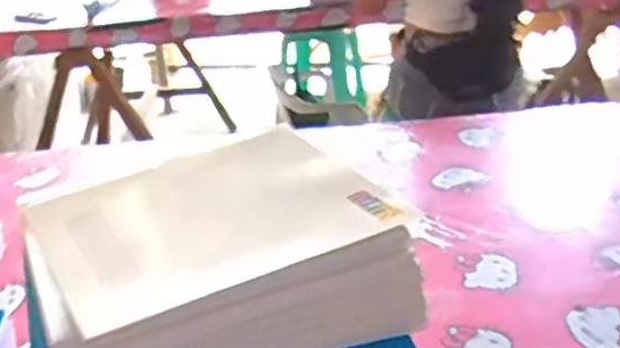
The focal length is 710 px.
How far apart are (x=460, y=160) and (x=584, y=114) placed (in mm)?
246

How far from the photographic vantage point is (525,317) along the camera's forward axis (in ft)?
2.716

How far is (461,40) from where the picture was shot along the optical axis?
1781 mm

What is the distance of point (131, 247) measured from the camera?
0.491 meters

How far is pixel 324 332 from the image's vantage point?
507 mm

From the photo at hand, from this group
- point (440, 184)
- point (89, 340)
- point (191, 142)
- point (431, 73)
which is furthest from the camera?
point (431, 73)

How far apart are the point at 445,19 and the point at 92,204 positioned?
54.11 inches

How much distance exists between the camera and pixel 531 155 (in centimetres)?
123.6

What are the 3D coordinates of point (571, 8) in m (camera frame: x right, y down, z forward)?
(0.765, -0.485, 2.276)

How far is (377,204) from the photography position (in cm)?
52.8

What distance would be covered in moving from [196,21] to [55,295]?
5.940ft

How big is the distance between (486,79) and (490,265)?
3.319 ft

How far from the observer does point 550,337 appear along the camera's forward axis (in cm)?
79.9

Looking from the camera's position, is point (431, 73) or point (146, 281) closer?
point (146, 281)

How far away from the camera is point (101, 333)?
1.338ft

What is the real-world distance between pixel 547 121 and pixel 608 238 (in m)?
0.358

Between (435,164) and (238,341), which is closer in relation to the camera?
(238,341)

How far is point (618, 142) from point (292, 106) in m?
1.436

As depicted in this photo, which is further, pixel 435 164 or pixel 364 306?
pixel 435 164

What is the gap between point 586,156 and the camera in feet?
4.015

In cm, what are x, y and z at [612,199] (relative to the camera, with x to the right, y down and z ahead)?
(40.3, 3.8, 101.9)

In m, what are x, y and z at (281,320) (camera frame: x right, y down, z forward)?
(-0.020, 0.102, 0.489)

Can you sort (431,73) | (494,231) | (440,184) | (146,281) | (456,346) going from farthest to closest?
(431,73) > (440,184) > (494,231) > (456,346) > (146,281)
